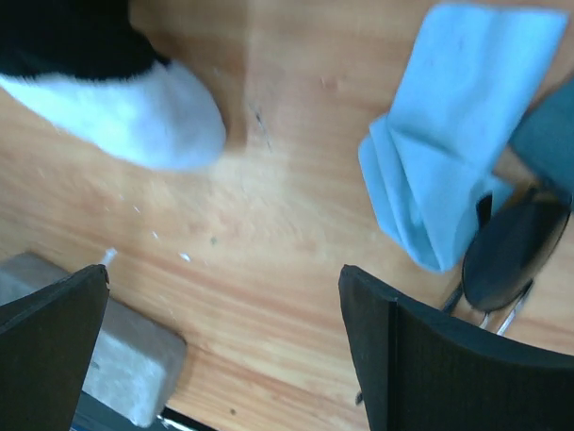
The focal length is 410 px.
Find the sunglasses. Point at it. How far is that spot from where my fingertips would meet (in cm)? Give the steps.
Where the fingertips would meet: pixel (221, 277), depth ≈ 14.9 cm
Sunglasses: pixel (516, 247), depth ≈ 17.6 cm
Forward = object depth - fingertip depth = 17.6 - 14.9 = 2.7 cm
Right of the fingertips ≈ 12.8 cm
Down from the fingertips ≈ -0.9 cm
Distance = sqrt(forward^2 + right^2 + down^2) = sqrt(2.7^2 + 12.8^2 + (-0.9)^2) = 13.1 cm
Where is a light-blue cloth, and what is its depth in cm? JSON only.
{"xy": [455, 124], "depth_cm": 18.2}
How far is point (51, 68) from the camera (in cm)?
15.7
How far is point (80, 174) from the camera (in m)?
0.285
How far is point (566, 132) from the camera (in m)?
0.172
